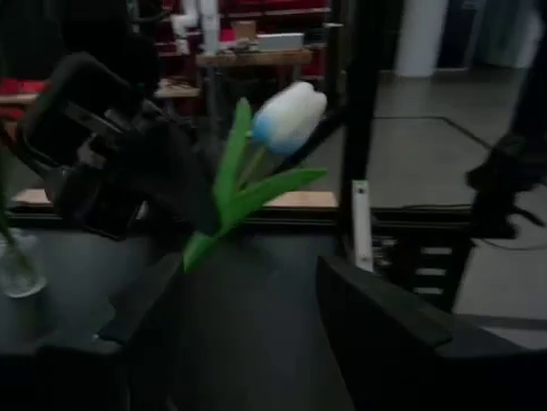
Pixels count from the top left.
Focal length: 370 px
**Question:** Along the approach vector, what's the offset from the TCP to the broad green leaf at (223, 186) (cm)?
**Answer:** 14.2 cm or so.

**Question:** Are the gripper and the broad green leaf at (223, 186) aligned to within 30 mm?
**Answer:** Yep.

